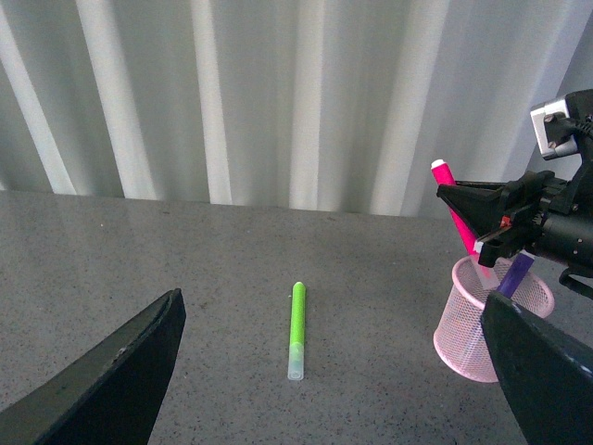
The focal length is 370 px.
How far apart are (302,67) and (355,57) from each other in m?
0.079

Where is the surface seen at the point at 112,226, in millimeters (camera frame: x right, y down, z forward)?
(-297, -2, 596)

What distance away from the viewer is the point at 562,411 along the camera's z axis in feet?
0.240

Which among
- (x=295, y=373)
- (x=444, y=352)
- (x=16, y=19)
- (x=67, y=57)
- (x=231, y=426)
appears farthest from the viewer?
(x=67, y=57)

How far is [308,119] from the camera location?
57.2 centimetres

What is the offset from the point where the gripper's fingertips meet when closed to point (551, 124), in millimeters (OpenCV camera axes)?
(174, -95, 161)

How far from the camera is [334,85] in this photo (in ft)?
1.788

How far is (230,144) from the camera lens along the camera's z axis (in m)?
0.599

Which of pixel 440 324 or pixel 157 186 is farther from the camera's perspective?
pixel 157 186

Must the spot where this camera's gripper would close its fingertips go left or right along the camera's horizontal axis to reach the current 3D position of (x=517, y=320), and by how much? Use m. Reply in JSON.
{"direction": "right", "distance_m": 0.043}

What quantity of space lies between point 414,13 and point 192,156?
0.420 m

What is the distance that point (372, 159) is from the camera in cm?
64.3

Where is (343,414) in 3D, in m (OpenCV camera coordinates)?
(0.044, 0.174, 0.341)

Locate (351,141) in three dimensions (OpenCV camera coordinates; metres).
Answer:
(0.093, -0.144, 0.619)

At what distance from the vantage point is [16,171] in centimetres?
69.6

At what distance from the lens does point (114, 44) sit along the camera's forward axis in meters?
0.524

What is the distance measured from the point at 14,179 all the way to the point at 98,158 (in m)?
0.180

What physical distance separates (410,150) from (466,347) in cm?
32.9

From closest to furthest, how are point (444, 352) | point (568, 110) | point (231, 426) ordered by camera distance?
point (568, 110) < point (231, 426) < point (444, 352)

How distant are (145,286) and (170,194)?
10.42 inches

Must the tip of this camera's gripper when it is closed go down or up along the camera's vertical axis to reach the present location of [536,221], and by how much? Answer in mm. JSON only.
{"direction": "up", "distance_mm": 26}

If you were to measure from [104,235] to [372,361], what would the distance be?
17.32 inches

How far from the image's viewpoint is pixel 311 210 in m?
0.663

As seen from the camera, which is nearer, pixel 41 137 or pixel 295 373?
pixel 295 373

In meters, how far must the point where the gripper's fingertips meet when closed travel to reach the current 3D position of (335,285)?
0.400

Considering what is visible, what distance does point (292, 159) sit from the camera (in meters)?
0.626
